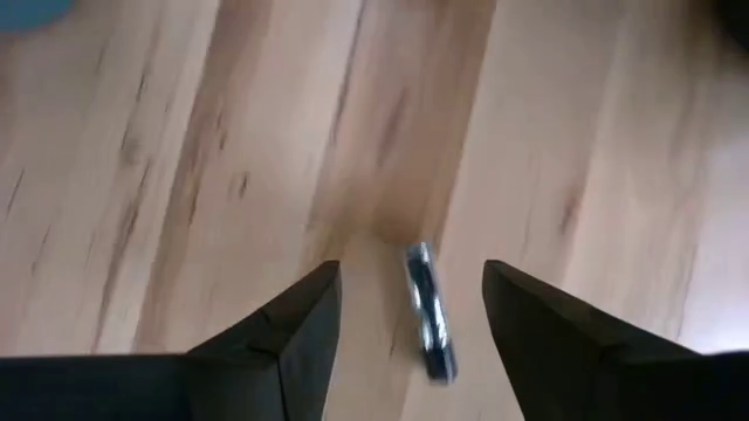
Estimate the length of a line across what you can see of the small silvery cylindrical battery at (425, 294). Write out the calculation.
Real span ≈ 4.7 cm
Edge pixels: (414, 245), (445, 384)
Apparent span = √((445 - 414)² + (384 - 245)²) = 142 px
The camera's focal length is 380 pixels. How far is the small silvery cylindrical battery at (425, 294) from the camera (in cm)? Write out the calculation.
Depth = focal length · real span / apparent span = 380 · 4.7 / 142 = 12.6 cm
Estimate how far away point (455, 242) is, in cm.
12.6
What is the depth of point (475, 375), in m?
0.13
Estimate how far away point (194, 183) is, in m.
0.12
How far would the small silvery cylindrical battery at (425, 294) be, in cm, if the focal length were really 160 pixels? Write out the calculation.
Depth = focal length · real span / apparent span = 160 · 4.7 / 142 = 5.3 cm
